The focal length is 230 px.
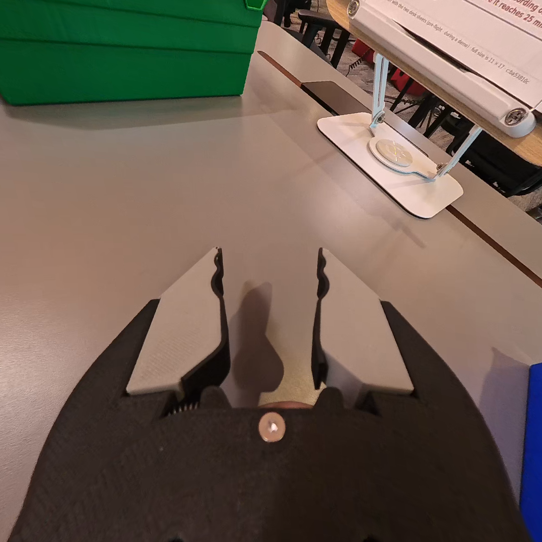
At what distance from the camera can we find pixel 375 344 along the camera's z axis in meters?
0.073

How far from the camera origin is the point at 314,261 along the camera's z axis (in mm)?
218

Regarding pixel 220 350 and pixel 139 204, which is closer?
pixel 220 350

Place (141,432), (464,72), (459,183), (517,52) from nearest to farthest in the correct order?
(141,432), (517,52), (464,72), (459,183)

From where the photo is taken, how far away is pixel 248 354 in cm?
16.0

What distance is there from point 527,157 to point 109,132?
0.391 metres

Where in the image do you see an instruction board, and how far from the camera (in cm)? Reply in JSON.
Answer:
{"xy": [439, 56], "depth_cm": 21.0}

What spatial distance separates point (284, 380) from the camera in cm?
15.7

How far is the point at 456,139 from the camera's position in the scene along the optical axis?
1439 millimetres

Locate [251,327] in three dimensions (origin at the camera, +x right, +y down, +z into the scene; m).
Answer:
(-0.015, 0.042, 0.170)

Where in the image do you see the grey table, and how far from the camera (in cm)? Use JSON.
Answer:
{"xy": [146, 190], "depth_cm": 20.8}

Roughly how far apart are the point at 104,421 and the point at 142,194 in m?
0.198

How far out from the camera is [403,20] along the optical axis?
0.717 ft

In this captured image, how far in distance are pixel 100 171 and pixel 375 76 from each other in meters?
0.347

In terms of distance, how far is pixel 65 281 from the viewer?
0.500ft

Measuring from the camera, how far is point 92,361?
0.135 metres

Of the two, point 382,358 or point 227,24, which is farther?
point 227,24

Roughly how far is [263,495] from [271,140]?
0.338 metres

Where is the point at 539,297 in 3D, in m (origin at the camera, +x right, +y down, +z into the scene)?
(0.334, 0.033, 0.282)
